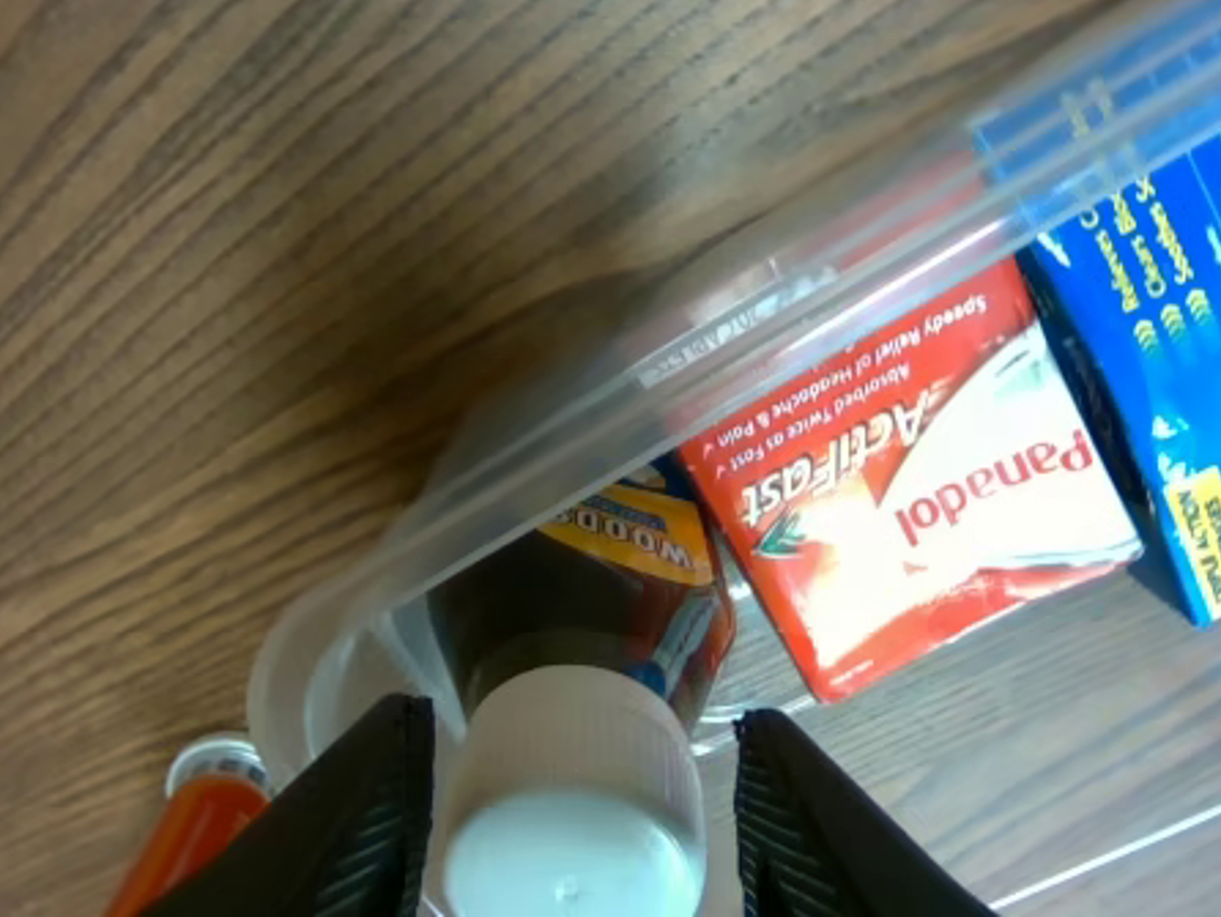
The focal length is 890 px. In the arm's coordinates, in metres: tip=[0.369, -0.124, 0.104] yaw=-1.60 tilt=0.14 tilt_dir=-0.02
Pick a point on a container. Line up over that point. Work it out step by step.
Container: at (1134, 765)
Spot straight below the gripper: (572, 741)
Error right in the picture ≈ 0.151 m
Error up in the picture ≈ -0.096 m
Picture right, in the arm's axes = (cos(yaw), sin(yaw)) = (cos(-1.60), sin(-1.60)) = (-0.029, -1.000)
Picture up, in the arm's axes = (-sin(yaw), cos(yaw)) = (1.000, -0.029)
Move = error right × picture right + error up × picture up = 0.151 × (-0.029, -1.000) + (-0.096) × (1.000, -0.029) = (-0.100, -0.148) m
New position = tip + move = (0.369, -0.124) + (-0.100, -0.148) = (0.269, -0.272) m
Length of the move = √((-0.100)² + (-0.148)²) = 0.179 m
Already lined up (within 0.02 m)? 0.179 ≥ 0.02, so no
